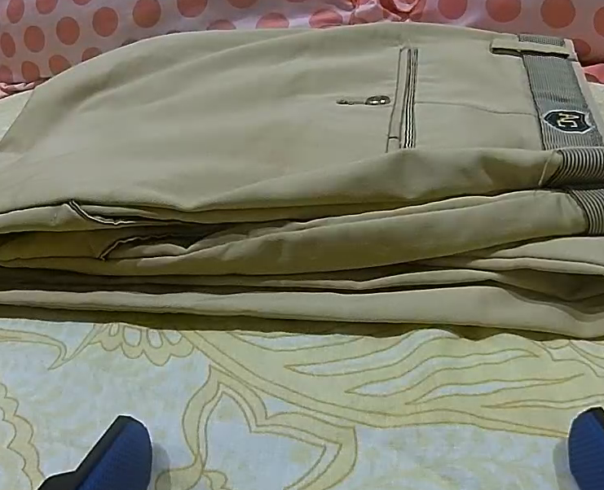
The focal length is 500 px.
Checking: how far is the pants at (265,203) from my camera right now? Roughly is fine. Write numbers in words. one hundred fifty-five millimetres
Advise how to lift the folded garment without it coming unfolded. grip all the layers together and lift slowly
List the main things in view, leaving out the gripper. folded pants, patterned bedsheet, polka-dot fabric
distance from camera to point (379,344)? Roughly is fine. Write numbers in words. one hundred forty-five millimetres
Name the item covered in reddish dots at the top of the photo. pink polka-dot fabric
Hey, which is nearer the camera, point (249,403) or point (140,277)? point (249,403)
